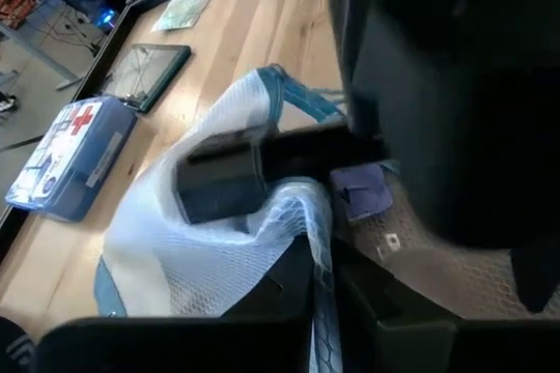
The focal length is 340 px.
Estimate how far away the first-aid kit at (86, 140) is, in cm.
39.5
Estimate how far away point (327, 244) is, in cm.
9.1
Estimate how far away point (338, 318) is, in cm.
7.9
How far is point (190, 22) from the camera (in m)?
0.505
